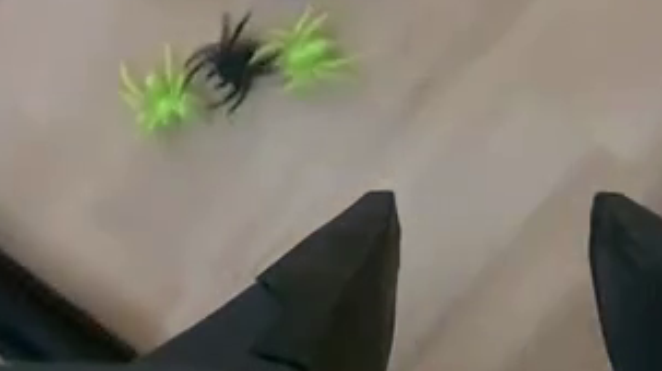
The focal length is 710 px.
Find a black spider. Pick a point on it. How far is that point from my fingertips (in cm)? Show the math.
Where the fingertips would meet: at (502, 229), depth ≈ 11.0 cm
Black spider: at (230, 64), depth ≈ 24.4 cm
Ahead = object depth - fingertip depth = 24.4 - 11.0 = 13.4 cm
Right of the fingertips ≈ -8.1 cm
Down from the fingertips ≈ -3.3 cm
Distance = √(ahead² + right² + down²) = √(13.4² + (-8.1)² + (-3.3)²) = 16.0 cm
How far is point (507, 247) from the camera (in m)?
0.26
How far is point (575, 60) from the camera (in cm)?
23.9
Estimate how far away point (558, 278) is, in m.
0.26
